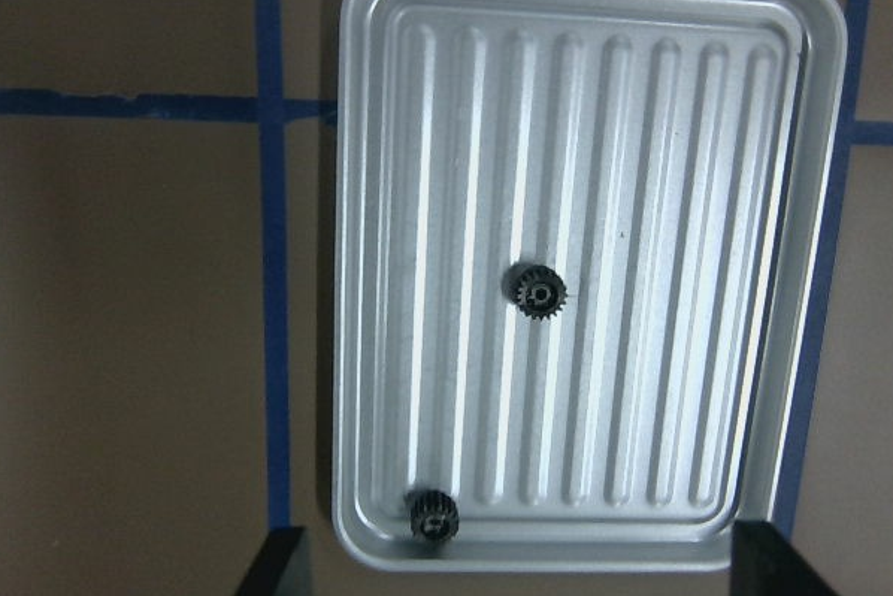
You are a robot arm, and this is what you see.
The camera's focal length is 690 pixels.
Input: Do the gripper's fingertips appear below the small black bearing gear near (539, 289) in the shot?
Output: yes
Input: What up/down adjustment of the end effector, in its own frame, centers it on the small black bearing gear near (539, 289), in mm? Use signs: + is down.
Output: -43
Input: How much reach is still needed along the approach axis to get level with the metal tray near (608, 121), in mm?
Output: 140
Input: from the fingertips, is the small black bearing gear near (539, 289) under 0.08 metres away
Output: no
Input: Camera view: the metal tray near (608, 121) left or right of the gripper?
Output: right
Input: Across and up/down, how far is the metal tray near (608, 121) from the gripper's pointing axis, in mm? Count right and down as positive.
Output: (47, -112)
